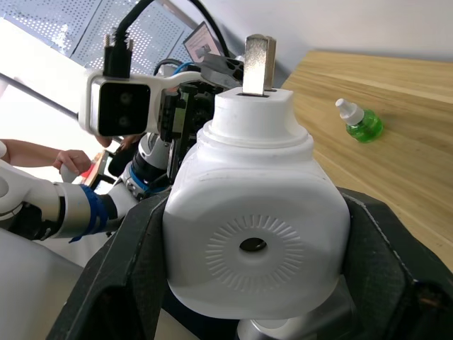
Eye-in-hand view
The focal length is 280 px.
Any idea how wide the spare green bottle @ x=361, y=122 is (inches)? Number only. 1.5
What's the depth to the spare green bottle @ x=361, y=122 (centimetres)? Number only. 38.7
